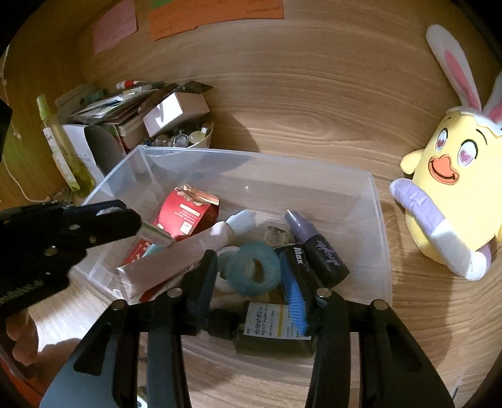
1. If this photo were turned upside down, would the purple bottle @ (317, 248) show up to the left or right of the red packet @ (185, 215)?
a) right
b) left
b)
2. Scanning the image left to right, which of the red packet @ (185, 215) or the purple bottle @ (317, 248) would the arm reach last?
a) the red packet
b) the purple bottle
b)
